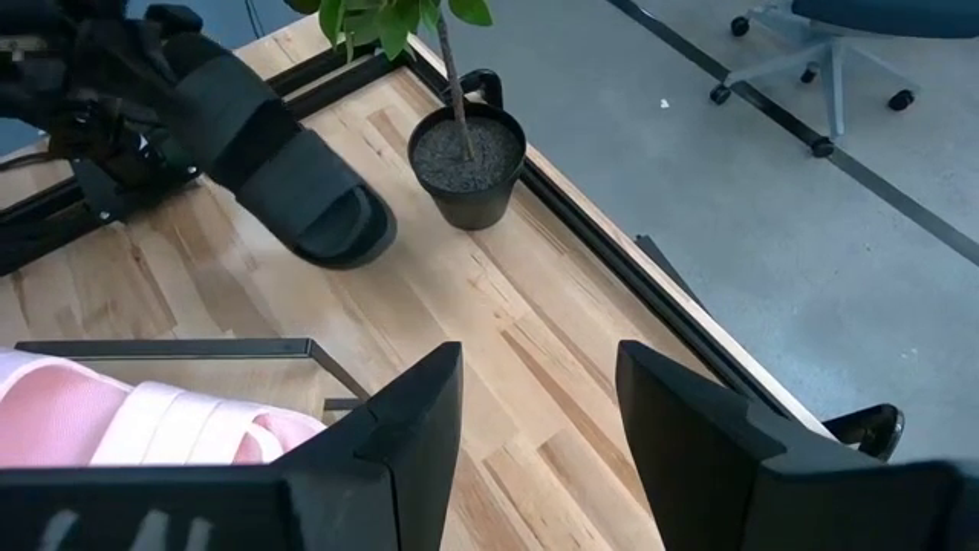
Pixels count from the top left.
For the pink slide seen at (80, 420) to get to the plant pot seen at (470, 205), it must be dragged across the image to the right.
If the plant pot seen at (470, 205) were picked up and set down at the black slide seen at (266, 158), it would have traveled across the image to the left.
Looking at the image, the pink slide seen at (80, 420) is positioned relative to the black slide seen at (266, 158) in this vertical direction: down.
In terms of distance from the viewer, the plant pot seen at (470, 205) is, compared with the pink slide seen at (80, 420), farther.
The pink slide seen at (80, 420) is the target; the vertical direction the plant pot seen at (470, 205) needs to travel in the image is down.
